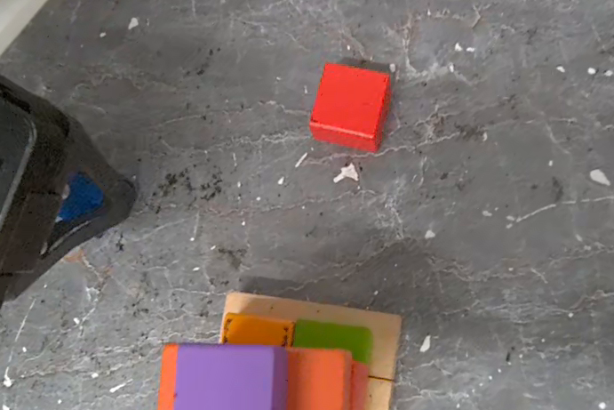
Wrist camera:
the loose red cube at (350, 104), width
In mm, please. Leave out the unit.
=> 32
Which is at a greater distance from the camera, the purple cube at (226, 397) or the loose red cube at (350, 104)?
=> loose red cube
